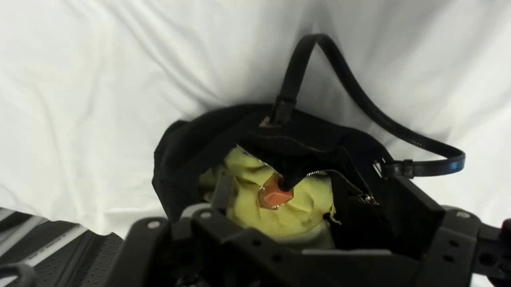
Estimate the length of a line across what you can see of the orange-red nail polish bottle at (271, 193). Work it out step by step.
Real size ≈ 3.3 cm
Edge pixels: (263, 184), (281, 204)
Apparent size = sqrt((281 - 263)^2 + (204 - 184)^2) = 27 px
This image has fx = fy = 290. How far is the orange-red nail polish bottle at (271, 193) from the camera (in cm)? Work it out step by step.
Distance = focal length * real size / apparent size = 290 * 3.3 / 27 = 35.4 cm
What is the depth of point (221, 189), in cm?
13.7
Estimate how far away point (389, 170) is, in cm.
29.3
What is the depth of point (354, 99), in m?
0.35
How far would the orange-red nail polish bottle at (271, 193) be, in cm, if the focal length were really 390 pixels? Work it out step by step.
Distance = focal length * real size / apparent size = 390 * 3.3 / 27 = 47.7 cm
